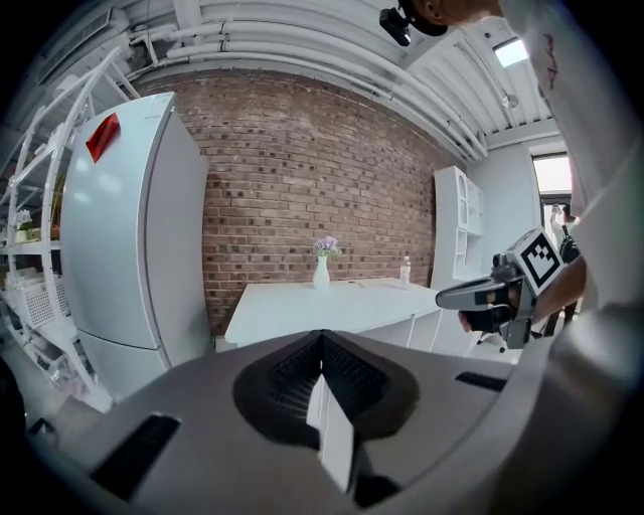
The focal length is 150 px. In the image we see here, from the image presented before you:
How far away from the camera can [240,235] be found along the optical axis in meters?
0.88

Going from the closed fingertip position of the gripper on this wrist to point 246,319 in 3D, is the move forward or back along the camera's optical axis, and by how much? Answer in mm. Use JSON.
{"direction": "forward", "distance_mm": 390}

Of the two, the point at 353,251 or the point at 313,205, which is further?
the point at 353,251

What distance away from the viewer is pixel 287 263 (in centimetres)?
100.1

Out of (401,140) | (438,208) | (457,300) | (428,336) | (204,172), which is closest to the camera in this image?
(457,300)

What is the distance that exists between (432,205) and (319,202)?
1.35 metres

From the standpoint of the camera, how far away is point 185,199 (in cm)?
52.6

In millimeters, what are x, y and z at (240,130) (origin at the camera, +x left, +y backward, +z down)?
(552, -791, -855)

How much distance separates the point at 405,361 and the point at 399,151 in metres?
1.78

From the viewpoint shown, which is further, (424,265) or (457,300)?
(424,265)

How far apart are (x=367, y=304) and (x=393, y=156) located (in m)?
1.38

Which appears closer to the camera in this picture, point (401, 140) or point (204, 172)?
point (204, 172)

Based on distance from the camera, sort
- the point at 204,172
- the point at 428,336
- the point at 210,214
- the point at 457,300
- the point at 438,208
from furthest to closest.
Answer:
the point at 438,208, the point at 428,336, the point at 210,214, the point at 204,172, the point at 457,300

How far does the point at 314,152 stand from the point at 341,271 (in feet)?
2.98

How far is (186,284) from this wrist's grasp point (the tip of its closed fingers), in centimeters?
79.4

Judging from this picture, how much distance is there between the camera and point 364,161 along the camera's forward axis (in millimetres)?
1126

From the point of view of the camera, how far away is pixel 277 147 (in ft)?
2.93

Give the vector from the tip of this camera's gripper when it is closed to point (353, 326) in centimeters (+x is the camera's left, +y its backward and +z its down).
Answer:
(-10.4, -39.6, 19.9)

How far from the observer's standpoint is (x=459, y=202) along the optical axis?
119.1cm

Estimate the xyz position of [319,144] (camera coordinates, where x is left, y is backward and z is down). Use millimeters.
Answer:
(20, -988, -828)

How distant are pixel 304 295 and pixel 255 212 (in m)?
0.59

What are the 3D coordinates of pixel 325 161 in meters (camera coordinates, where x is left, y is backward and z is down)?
(-0.025, -1.017, -0.692)

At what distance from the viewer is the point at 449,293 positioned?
7.14 inches

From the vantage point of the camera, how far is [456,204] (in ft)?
3.93

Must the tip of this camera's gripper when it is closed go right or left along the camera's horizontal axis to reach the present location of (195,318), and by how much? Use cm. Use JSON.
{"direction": "left", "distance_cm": 66.9}

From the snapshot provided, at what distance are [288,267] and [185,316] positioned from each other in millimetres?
650

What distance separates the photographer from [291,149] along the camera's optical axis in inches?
36.45
